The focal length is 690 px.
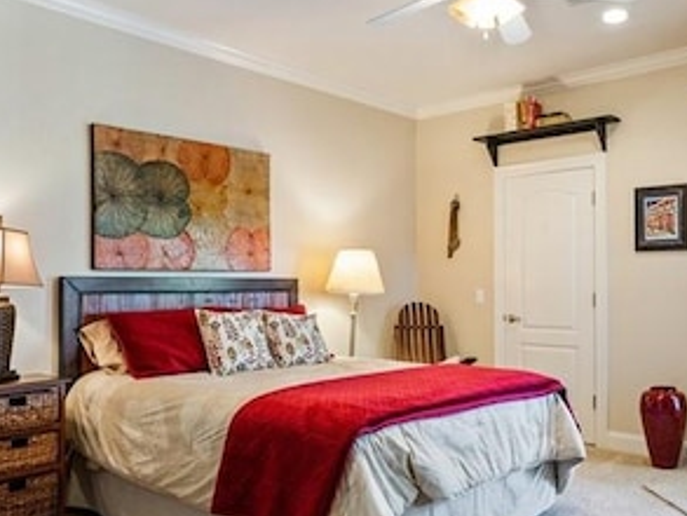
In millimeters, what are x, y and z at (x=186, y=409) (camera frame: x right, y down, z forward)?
(-650, 645, 2991)

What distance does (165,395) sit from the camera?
3157mm

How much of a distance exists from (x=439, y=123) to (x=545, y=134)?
1.10m

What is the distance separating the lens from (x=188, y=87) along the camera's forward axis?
176 inches

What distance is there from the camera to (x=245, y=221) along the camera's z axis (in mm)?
4674

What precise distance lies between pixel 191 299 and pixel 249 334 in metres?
0.61

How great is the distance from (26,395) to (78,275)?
84cm

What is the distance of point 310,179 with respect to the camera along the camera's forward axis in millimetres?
5139

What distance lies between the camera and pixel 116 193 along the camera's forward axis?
408cm

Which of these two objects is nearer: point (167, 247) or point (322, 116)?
point (167, 247)

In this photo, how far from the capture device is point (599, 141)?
15.9ft

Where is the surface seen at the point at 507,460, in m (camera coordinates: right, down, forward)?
(0.73, 0.90, 2.94)

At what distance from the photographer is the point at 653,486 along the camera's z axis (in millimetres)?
3824

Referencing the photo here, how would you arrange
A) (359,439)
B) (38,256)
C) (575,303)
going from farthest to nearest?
(575,303)
(38,256)
(359,439)

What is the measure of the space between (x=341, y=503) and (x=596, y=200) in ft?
11.1

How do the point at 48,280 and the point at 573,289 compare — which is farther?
the point at 573,289

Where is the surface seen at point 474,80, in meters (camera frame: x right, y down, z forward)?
(1.01, -1.34, 5.21)

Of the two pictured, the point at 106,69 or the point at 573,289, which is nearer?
the point at 106,69

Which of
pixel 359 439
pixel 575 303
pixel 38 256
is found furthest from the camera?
pixel 575 303

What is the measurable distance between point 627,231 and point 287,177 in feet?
8.02

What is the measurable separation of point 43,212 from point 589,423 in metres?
3.81

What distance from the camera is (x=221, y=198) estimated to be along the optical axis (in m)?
4.55

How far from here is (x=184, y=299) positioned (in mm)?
4309
